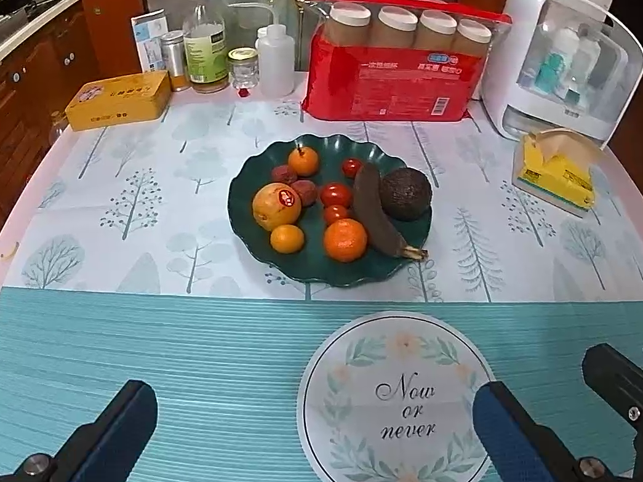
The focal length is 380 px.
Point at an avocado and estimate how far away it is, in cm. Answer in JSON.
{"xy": [406, 192], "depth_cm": 40.5}
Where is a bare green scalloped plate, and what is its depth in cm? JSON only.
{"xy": [311, 264], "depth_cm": 40.5}
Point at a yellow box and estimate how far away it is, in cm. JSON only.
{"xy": [133, 97], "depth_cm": 52.3}
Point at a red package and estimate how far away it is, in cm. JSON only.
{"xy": [355, 84], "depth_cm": 49.7}
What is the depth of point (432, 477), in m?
0.295
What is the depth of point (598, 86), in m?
0.455
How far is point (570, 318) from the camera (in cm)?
38.9
